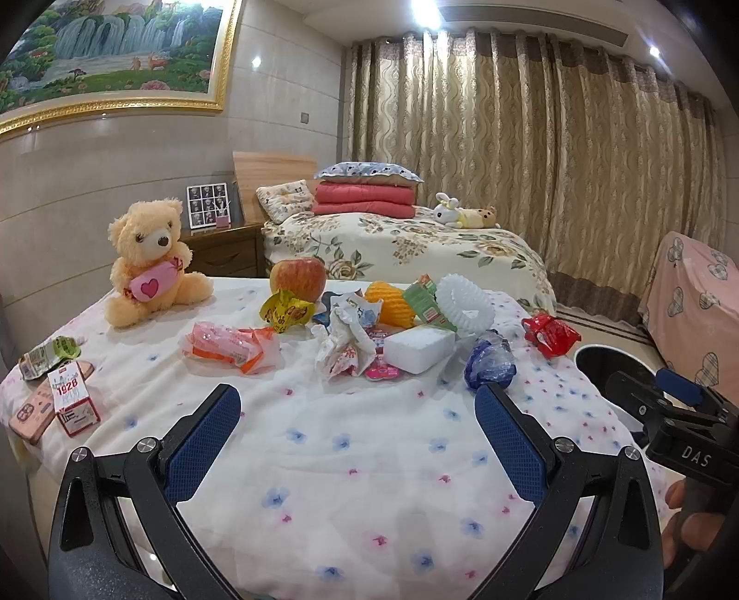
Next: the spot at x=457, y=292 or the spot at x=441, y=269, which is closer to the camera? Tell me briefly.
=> The spot at x=457, y=292 sits closer.
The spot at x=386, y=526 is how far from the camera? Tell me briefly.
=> Looks like 139 mm.
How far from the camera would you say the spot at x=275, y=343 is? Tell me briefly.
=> The camera is 304 mm from the spot at x=275, y=343.
